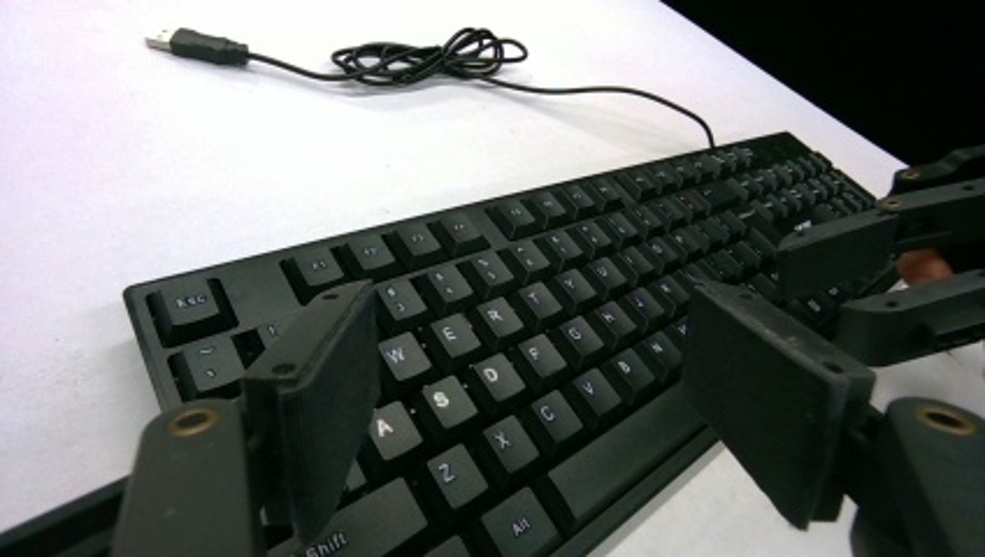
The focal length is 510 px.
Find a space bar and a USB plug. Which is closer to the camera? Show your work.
Space bar: pixel (607, 467), depth ≈ 15.2 cm
USB plug: pixel (187, 42), depth ≈ 25.0 cm
Compare the depths: 15.2 < 25.0
Answer: space bar
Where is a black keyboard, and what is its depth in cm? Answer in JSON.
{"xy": [537, 428], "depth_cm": 15.4}
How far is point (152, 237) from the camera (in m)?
0.178
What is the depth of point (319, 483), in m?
0.071
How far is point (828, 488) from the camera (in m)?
0.070
